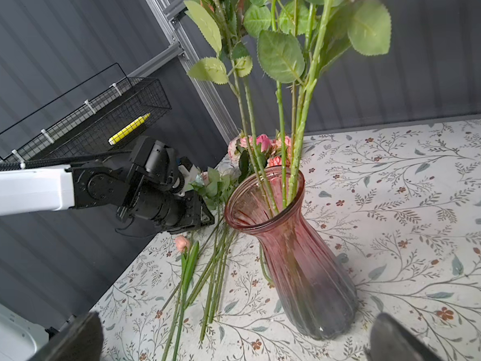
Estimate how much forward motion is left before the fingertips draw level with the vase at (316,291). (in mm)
172 millimeters from the fingertips.
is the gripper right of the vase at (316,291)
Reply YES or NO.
NO.
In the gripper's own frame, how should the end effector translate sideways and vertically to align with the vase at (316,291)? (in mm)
You'd move 100 millimeters right and 182 millimeters down.
